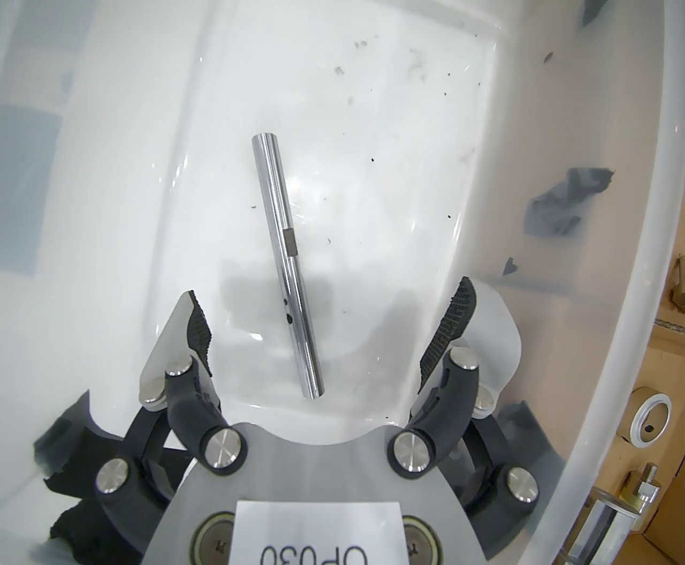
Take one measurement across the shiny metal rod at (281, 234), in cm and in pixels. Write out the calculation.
Actual size ≈ 16.0 cm
Opposite edges: (262, 133), (313, 399)
Size in the image = √((313 - 262)² + (399 - 133)²) = 271 px
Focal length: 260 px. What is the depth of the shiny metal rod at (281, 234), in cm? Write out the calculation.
Distance from the camera = focal length · actual size / size in the image = 260 · 16.0 / 271 = 15.4 cm
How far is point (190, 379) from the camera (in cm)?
7.6
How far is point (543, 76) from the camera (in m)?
0.116
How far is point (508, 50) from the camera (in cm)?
14.0
